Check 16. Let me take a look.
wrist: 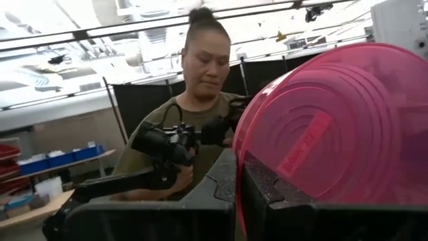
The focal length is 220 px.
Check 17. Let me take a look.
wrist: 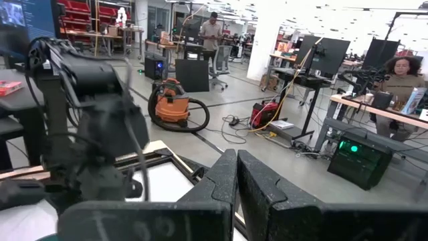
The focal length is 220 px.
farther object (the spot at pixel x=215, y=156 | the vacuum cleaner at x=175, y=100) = the vacuum cleaner at x=175, y=100
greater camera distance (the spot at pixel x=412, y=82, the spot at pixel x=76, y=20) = the spot at pixel x=76, y=20
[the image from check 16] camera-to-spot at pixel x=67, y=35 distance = 2.16 metres
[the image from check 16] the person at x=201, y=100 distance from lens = 0.75 metres
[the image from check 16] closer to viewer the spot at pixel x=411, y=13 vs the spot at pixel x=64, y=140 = the spot at pixel x=411, y=13
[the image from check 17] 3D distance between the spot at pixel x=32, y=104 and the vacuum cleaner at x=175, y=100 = 2.62 metres
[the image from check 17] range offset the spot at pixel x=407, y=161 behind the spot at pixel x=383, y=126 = 0.58 metres
